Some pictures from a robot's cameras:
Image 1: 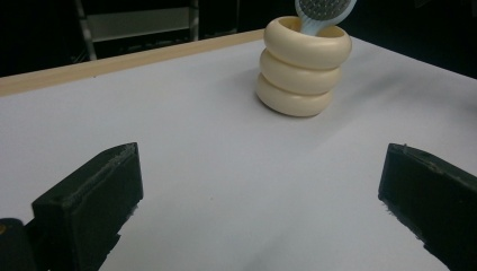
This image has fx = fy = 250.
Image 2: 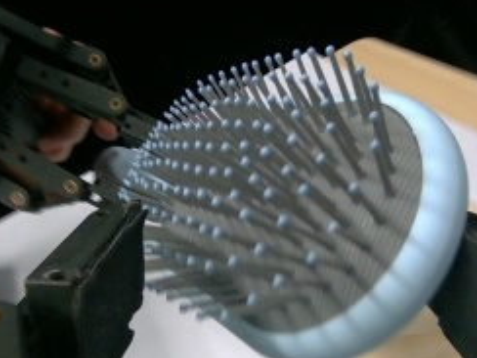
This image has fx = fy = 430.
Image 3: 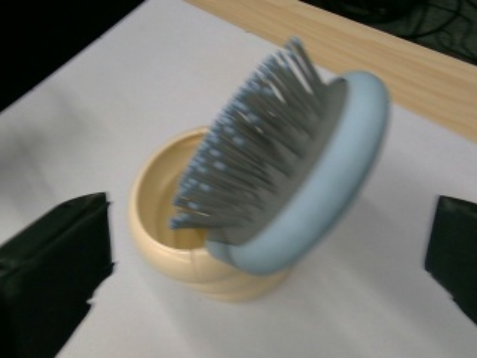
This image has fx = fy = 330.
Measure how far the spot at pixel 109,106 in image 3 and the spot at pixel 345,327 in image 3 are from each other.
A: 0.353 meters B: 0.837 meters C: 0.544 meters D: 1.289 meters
A: 0.353 meters
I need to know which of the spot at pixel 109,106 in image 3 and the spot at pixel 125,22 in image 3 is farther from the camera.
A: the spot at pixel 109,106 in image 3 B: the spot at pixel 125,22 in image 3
B: the spot at pixel 125,22 in image 3
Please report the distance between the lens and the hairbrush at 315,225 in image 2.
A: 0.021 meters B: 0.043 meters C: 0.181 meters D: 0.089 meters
D: 0.089 meters
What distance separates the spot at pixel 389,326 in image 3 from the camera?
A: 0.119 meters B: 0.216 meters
B: 0.216 meters
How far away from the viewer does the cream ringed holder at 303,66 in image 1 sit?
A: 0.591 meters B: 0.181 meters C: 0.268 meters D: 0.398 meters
C: 0.268 meters
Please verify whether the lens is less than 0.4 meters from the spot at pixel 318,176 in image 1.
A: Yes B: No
A: Yes
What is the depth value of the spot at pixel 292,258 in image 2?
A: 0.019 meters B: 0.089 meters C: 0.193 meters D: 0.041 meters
B: 0.089 meters
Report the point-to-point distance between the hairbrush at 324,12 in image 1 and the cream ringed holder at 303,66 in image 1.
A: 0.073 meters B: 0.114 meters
A: 0.073 meters
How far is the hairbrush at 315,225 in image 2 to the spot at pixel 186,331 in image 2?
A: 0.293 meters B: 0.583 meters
A: 0.293 meters
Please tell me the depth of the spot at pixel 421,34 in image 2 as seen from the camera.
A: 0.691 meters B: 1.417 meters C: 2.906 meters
B: 1.417 meters
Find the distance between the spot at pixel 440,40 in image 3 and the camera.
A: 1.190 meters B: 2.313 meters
A: 1.190 meters
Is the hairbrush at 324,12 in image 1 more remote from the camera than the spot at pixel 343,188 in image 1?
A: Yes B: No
A: Yes
